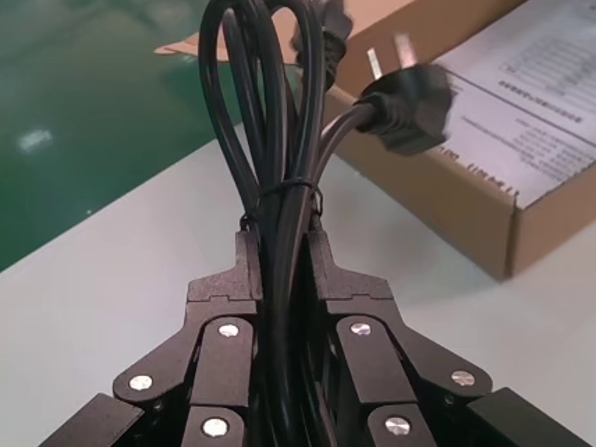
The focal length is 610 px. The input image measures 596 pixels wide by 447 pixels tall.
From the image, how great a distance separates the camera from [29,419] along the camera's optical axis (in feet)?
1.104

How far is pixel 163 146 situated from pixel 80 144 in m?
0.337

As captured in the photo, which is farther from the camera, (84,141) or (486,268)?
(84,141)

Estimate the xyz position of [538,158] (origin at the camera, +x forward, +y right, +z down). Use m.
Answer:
(0.379, 0.143, -0.039)

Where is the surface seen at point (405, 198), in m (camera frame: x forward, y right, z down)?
(0.368, 0.063, -0.015)

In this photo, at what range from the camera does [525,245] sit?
0.306 meters

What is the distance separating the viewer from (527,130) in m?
0.398

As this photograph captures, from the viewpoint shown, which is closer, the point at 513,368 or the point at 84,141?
the point at 513,368

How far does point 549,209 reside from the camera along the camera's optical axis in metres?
0.298

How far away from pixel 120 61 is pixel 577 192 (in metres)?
2.171

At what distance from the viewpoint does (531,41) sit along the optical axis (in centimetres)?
46.3

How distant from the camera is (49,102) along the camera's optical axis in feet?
7.117

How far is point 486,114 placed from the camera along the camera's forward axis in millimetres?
417

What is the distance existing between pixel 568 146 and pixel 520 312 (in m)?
0.126

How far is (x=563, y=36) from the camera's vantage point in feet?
1.500

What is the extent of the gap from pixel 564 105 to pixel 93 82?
2042 mm

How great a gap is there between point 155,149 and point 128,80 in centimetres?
47.0

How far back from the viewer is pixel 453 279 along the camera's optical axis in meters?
0.334

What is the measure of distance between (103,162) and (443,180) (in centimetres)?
165.7

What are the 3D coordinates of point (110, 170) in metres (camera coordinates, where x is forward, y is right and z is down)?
(1.791, -0.565, -0.159)
